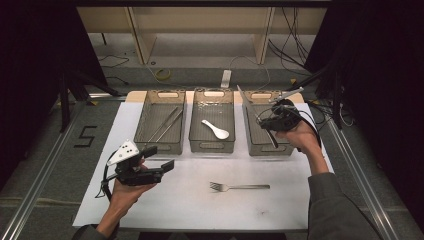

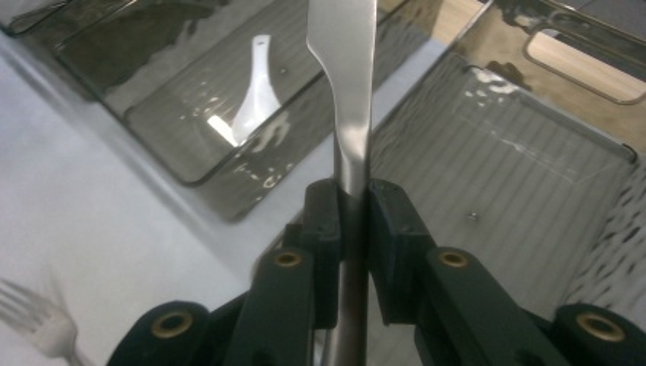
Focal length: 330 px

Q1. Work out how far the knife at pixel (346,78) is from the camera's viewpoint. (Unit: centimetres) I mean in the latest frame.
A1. ~9.3 cm.

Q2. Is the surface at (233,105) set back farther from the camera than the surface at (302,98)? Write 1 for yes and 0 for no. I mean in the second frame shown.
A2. 1

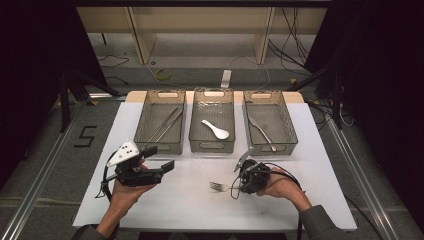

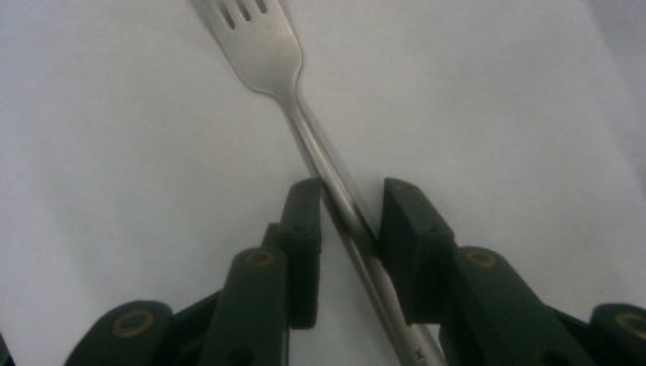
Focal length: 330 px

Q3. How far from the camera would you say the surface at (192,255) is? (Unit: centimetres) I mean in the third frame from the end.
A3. ~23.8 cm.

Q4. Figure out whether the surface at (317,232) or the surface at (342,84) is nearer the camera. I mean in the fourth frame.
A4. The surface at (317,232).

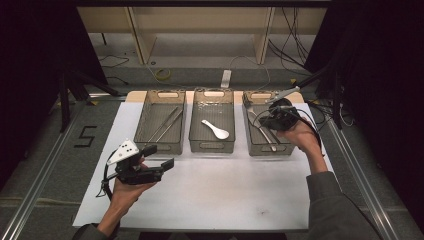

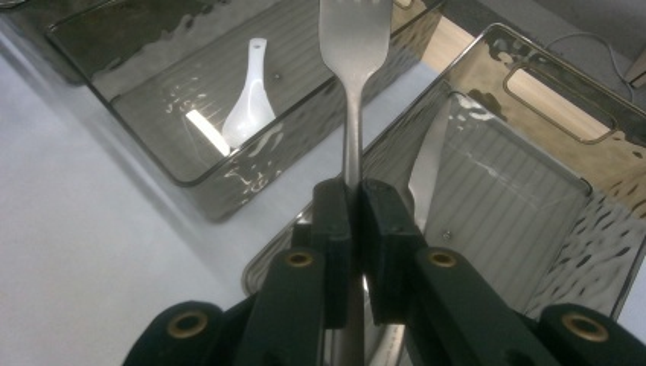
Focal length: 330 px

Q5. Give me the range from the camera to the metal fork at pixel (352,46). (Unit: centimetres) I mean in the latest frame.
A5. ~9.7 cm.

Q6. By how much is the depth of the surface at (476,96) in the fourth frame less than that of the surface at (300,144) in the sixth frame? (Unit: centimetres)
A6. 13.8 cm.

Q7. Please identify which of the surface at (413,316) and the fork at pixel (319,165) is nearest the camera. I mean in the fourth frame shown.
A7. The surface at (413,316).

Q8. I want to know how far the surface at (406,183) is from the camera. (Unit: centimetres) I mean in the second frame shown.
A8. ~25.2 cm.

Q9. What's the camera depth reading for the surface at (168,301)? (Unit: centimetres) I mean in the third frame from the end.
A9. ~11.3 cm.

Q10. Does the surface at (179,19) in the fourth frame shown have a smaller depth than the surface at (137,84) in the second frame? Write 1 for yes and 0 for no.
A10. 1

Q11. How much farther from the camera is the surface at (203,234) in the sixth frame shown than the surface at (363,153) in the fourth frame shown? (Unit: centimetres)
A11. 13.1 cm.

